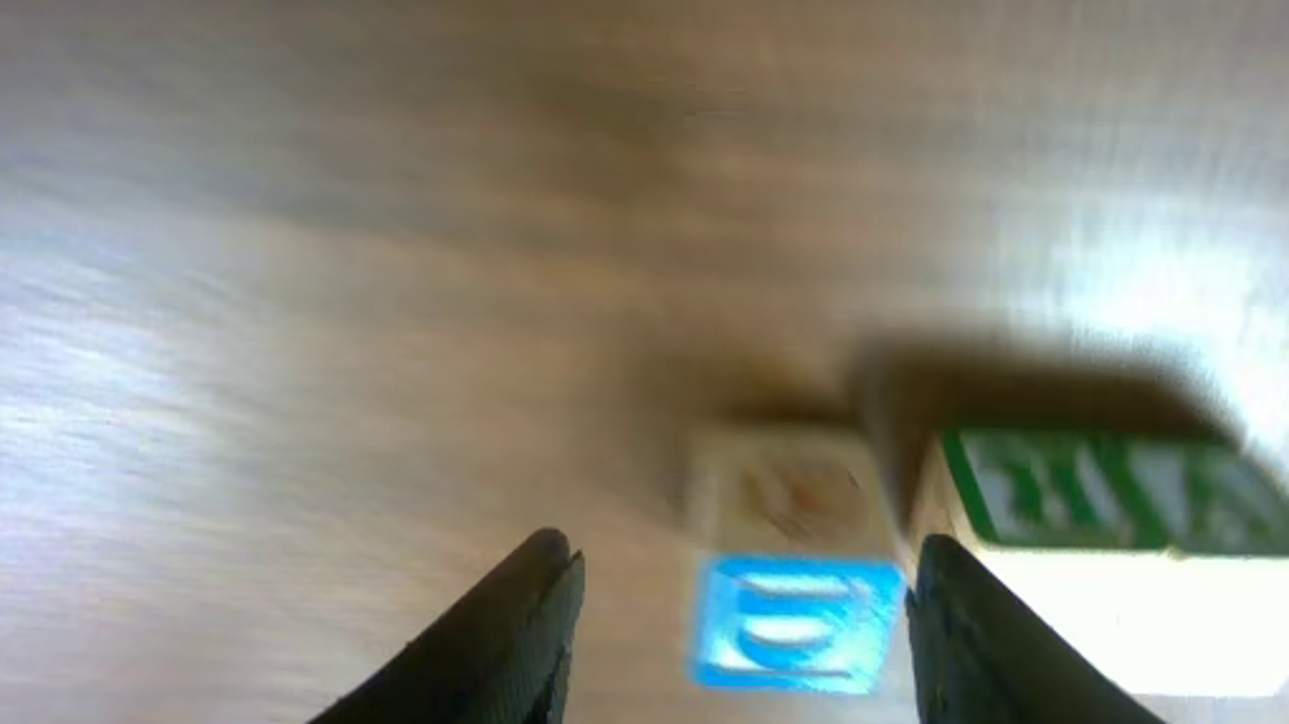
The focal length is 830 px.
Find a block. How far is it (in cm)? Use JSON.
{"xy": [801, 578], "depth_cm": 11.3}
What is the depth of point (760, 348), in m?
0.13
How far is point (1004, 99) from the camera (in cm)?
11.2
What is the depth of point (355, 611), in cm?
15.5
